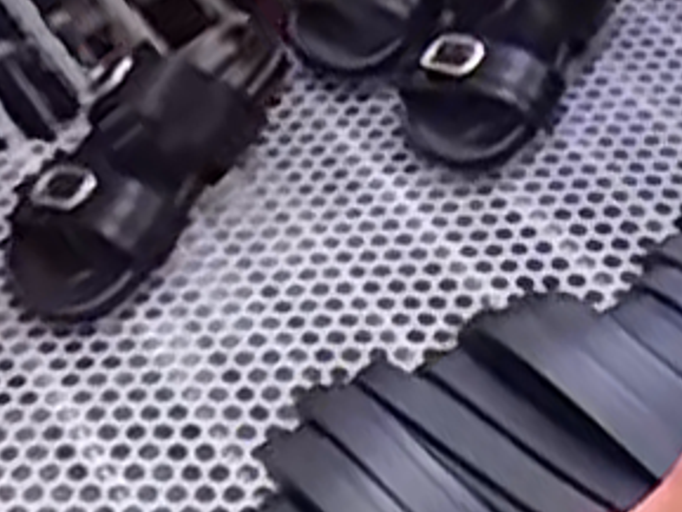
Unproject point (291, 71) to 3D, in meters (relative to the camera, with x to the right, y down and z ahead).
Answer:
(-0.032, -0.119, 1.051)

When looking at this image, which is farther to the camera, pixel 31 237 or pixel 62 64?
pixel 62 64

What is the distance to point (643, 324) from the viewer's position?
73.9cm

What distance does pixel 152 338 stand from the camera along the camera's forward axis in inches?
35.98

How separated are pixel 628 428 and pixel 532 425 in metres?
0.044

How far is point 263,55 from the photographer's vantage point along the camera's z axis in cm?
105.0

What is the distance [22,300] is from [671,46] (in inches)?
17.11

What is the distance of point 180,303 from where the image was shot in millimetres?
926

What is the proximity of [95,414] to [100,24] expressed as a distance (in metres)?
0.499

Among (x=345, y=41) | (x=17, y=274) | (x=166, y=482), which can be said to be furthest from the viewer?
(x=345, y=41)

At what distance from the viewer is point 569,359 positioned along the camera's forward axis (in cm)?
72.8

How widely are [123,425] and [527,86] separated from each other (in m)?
0.321

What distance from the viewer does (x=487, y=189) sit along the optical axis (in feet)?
3.171

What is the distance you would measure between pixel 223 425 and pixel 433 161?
0.221 meters

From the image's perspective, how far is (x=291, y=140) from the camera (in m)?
1.010

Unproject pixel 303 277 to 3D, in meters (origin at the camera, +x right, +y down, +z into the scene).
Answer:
(-0.021, 0.012, 0.936)

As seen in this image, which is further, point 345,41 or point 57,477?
point 345,41

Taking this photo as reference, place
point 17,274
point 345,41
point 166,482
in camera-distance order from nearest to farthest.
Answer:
point 166,482 < point 17,274 < point 345,41

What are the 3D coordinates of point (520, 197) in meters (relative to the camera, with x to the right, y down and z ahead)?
(0.107, -0.035, 0.963)

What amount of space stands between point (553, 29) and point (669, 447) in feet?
1.241

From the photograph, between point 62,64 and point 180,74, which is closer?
point 180,74

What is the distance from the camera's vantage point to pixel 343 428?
69.6 centimetres

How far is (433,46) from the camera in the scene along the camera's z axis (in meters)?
1.007
